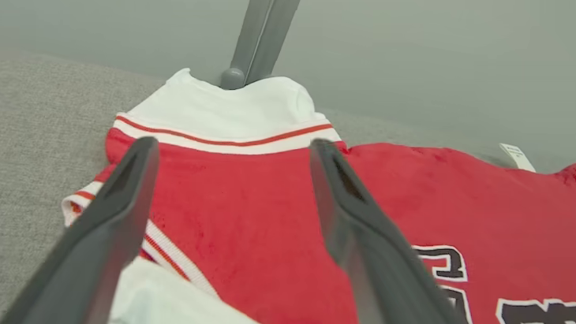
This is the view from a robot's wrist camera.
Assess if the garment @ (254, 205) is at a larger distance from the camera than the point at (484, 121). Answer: No
